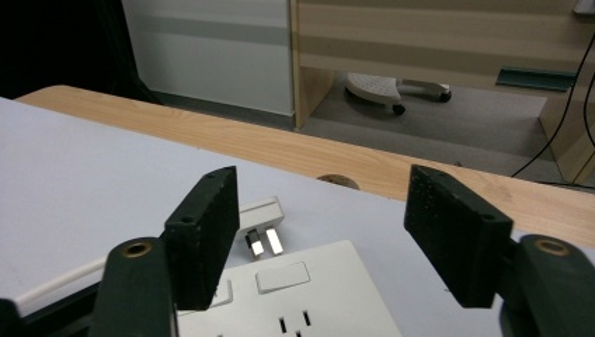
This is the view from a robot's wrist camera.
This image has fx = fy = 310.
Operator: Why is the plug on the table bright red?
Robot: It isn't red; it's white.
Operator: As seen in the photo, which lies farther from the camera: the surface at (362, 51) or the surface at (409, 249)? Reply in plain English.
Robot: The surface at (362, 51) is the farther one.
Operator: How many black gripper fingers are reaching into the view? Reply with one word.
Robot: Two
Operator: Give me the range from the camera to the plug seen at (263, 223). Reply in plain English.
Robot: 0.21 m, roughly.
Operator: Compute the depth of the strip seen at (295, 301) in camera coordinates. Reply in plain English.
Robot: 0.16 m from the camera.
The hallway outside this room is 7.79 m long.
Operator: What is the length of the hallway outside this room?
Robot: The hallway outside is 7.79 m long.
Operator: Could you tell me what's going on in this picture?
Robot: A black two-fingered gripper is held over a white tabletop with a white plug and a white socket panel on it, with wooden furniture and a grey floor behind.
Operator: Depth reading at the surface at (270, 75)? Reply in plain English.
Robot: Somewhere near 1.42 m.
